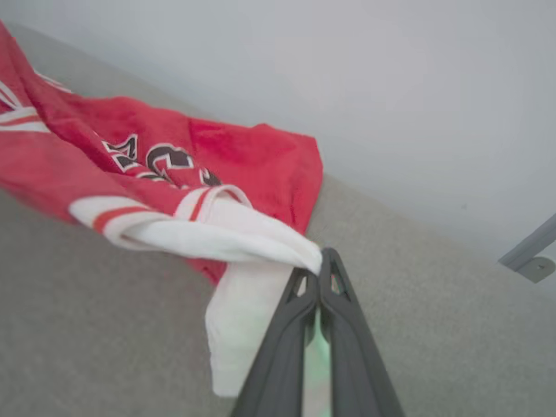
Q: In this picture, how far from the camera is pixel x=30, y=289?
a: 0.12 m
b: 0.32 m
c: 0.20 m
d: 0.52 m
A: c
Q: Quick one: depth of pixel x=223, y=157?
a: 0.16 m
b: 0.08 m
c: 0.30 m
d: 0.04 m
A: c
Q: Report the depth value at pixel x=404, y=358.
a: 0.74 m
b: 0.11 m
c: 0.21 m
d: 0.39 m
A: c
Q: Is pixel x=276, y=86 nearer to the point the photo was taken from than pixel x=401, y=362?
a: Yes
b: No
A: b
